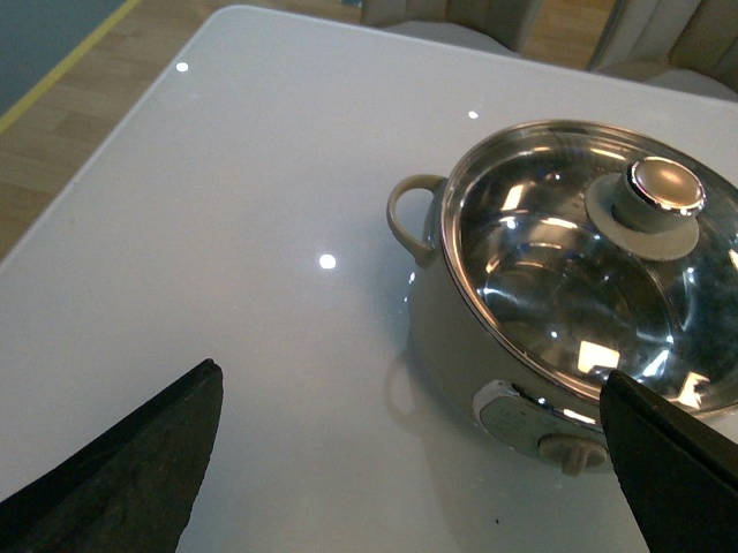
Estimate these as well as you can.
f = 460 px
Depth to the spot at (624, 240), please. A rough figure will do. Answer: approximately 27 cm
Please report the distance between the lens and the spot at (284, 316). A rough figure will do. Answer: approximately 43 cm
Which is farther out, the spot at (345, 104) or the spot at (302, 453)? Answer: the spot at (345, 104)
what depth is the spot at (424, 249) at
A rough figure will do. Answer: approximately 32 cm
Tell me the distance between the camera and the spot at (62, 442). A rough figure will do. Answer: approximately 36 cm
How far is the spot at (604, 142) away from the spot at (624, 240)? A rough figure will do. Answer: approximately 15 cm
What depth would a depth sensor at the camera report for the spot at (604, 142)? A rough figure will do. Answer: approximately 37 cm
